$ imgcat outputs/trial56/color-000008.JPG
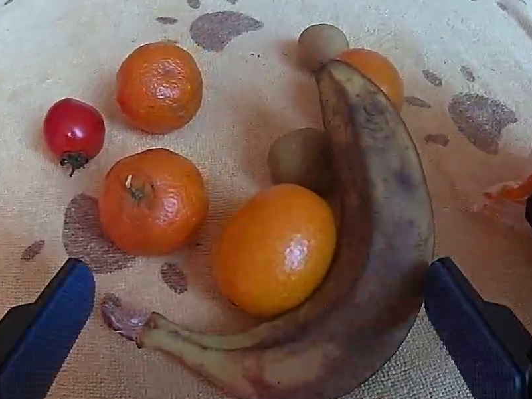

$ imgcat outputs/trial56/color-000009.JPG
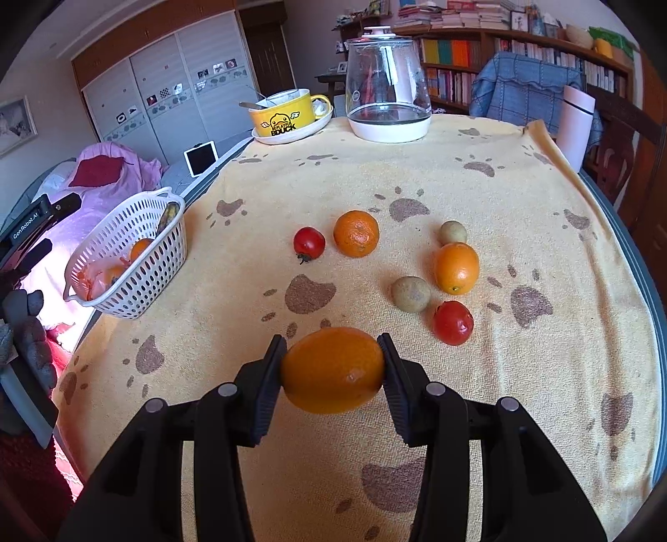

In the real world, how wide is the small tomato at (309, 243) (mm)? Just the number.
28
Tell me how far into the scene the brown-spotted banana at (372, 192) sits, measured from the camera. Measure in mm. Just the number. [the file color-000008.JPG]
120
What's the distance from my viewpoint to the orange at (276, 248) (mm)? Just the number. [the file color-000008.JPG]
117
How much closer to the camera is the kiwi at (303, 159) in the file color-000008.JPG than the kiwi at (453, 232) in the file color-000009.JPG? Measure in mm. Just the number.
49
